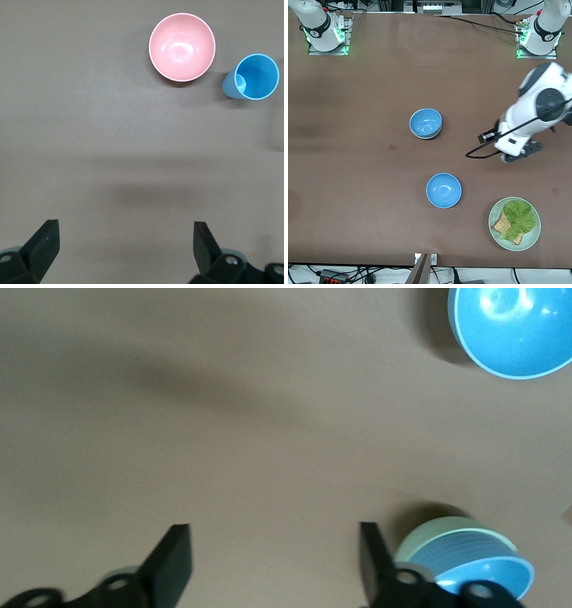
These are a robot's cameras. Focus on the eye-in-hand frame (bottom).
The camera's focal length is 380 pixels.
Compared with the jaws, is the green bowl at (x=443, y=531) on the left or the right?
Right.
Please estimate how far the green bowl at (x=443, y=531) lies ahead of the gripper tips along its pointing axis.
20.5 cm.
